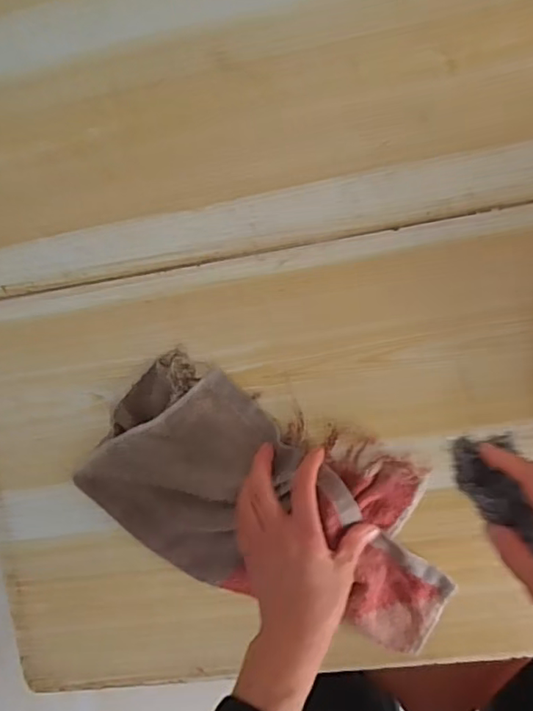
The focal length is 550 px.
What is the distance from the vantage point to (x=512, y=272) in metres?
0.475

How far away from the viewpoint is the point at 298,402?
0.511 m

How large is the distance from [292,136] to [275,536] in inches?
13.82

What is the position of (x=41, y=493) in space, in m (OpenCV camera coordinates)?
(-0.226, 0.138, 0.557)

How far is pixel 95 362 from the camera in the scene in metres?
0.530

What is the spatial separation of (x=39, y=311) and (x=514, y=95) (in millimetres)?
462

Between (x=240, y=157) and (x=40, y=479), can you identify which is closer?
(x=240, y=157)

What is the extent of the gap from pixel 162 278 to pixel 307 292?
134 millimetres

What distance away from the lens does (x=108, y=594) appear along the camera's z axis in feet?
1.874

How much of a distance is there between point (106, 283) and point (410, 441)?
315mm

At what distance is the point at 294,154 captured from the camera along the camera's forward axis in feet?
1.654

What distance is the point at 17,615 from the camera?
56.4 centimetres

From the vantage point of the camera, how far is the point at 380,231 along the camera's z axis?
1.599ft

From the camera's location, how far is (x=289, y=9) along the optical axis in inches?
18.87

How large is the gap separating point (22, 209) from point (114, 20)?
18.7 centimetres

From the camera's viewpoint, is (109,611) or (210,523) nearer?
(210,523)

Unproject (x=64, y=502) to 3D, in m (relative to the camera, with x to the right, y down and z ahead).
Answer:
(-0.203, 0.147, 0.557)

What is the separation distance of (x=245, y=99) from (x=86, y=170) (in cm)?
16.0

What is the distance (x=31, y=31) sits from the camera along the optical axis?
50.4 cm

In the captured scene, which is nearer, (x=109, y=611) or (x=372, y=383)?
(x=372, y=383)

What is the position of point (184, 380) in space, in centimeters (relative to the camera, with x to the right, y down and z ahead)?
(-7.6, 2.3, 51.4)
